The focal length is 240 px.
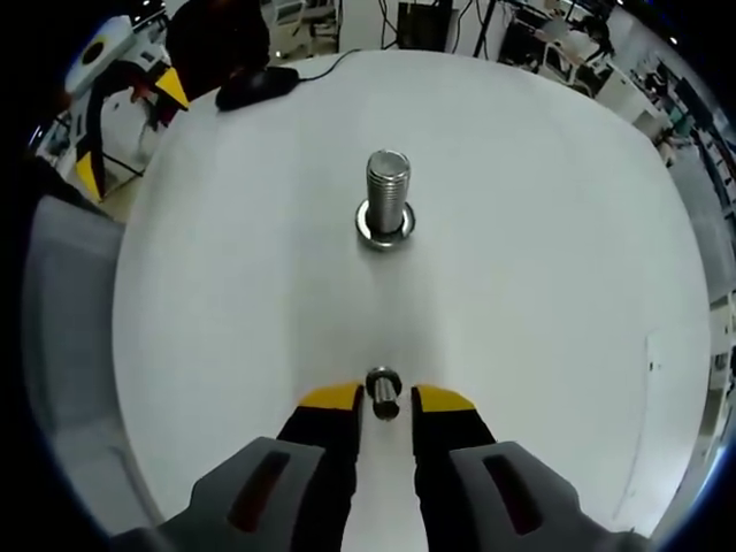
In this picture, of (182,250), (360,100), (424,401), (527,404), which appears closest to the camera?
(424,401)

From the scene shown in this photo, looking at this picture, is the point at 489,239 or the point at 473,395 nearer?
the point at 473,395

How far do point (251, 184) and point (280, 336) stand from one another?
0.125m

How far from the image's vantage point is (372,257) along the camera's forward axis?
0.508 feet

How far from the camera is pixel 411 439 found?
0.127m

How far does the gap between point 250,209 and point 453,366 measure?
181 mm

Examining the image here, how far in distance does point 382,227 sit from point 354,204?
0.043m

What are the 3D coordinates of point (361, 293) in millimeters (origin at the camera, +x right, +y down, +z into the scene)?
(-9, 8, 149)

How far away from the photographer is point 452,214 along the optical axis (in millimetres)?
163

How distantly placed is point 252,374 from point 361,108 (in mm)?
242

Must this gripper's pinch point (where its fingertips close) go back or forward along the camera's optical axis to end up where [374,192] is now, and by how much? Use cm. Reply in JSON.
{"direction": "back", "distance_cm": 2.0}

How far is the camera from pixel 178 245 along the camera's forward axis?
0.158 m

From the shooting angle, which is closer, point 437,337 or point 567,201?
point 437,337

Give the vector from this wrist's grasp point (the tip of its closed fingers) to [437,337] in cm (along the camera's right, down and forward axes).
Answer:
(3.3, -2.8, 1.7)

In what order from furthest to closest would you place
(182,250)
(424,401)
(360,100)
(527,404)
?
(360,100) > (182,250) > (527,404) > (424,401)

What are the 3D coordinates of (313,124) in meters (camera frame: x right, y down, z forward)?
(-0.058, -0.144, 0.187)

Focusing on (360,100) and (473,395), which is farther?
(360,100)

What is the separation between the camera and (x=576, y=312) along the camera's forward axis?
0.146 m

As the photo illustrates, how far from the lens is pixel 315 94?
20.0cm

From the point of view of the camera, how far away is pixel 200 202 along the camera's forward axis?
16.8 centimetres

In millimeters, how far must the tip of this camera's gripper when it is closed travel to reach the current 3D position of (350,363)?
27

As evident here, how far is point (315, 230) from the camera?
159 mm

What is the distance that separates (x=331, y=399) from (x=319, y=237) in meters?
0.105

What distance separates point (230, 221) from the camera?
162 millimetres

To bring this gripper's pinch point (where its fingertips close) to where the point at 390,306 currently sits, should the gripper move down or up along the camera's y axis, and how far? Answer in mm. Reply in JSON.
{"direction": "up", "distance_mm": 46}

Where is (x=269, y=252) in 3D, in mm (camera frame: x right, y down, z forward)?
(-73, -20, 155)

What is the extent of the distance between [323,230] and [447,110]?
0.176 m
